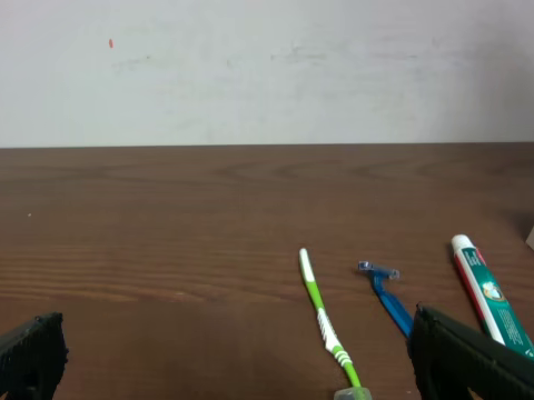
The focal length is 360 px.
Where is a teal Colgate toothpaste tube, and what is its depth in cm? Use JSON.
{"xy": [505, 329], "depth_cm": 26.9}
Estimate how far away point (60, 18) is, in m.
0.52
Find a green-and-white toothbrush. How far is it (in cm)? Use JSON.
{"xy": [332, 345], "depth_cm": 27.0}
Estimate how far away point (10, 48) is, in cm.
54.1
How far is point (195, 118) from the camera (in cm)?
59.4
